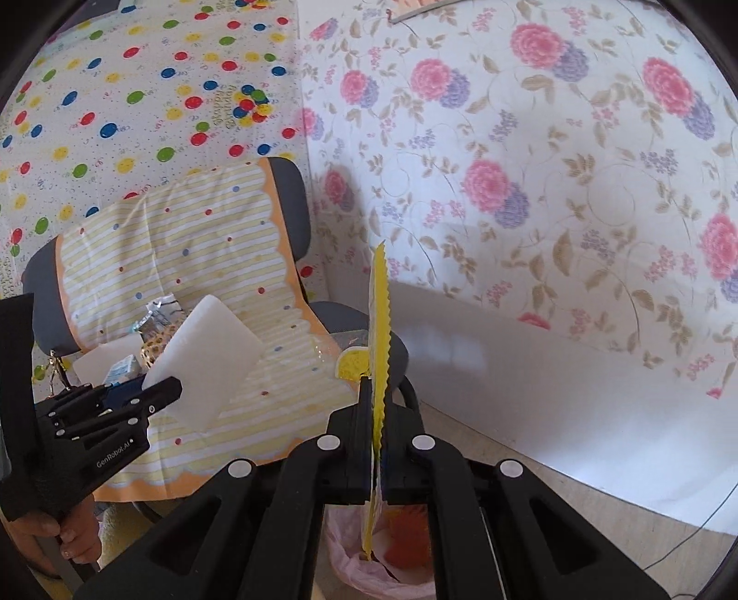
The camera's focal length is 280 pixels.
The spot at pixel (522, 320) is at a depth of 55 cm.
The spot at pixel (497, 339) sits 61 cm from the camera.
The spot at pixel (150, 393) is at a depth of 14 cm.
Of the spot at pixel (593, 289) and the spot at pixel (229, 152), the one nearer the lens is the spot at pixel (593, 289).
The spot at pixel (186, 107) sits 51 cm from the camera.
The 3D distance between the spot at pixel (522, 320) and the spot at pixel (497, 339) comes to 9 cm.
Relative to the camera, the spot at pixel (512, 359) sits at a depth of 60 cm.
